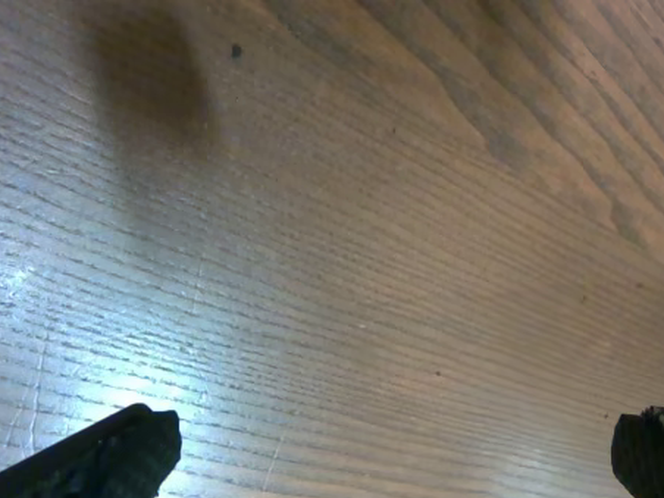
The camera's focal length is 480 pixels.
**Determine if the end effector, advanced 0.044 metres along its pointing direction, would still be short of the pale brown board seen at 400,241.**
Yep.

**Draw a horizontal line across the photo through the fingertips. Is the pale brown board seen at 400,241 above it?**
Yep.

